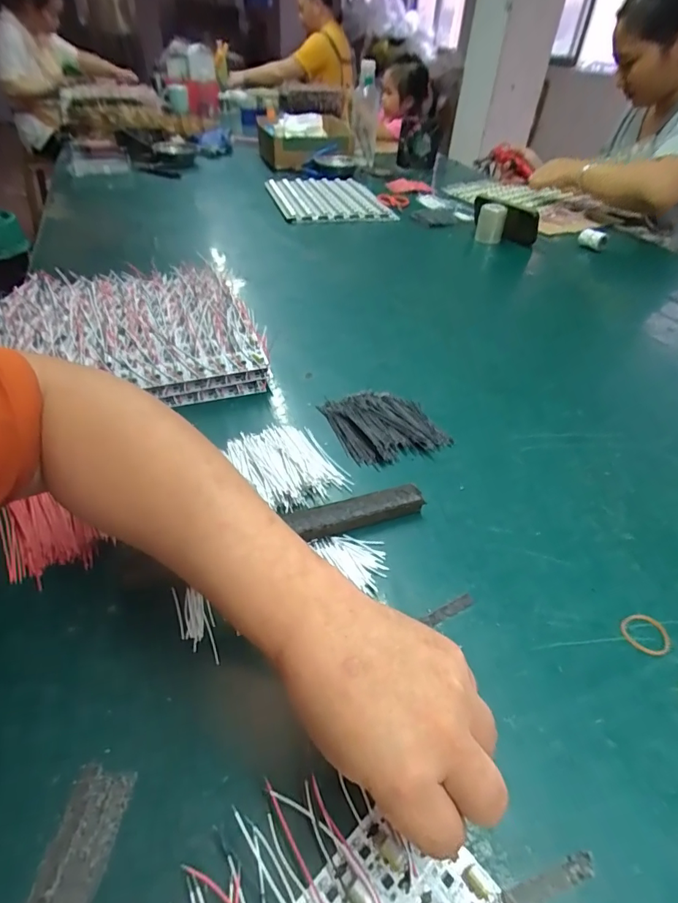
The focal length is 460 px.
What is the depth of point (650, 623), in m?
0.323
